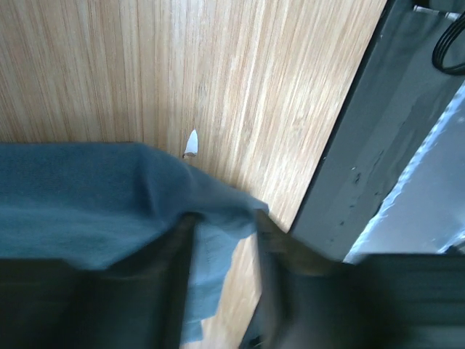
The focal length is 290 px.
I need the approach-axis distance from the fingertips to the small white scrap. Tell me briefly.
0.019 metres along the approach axis.
To get my fingers lined up with the blue-grey cloth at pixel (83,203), which way and how far do I move sideways? Tell me briefly.
Probably 0.058 metres left.
What lateral offset do the fingertips have to make up to be aligned with the small white scrap? Tell me briefly.
Close to 0.017 metres left.
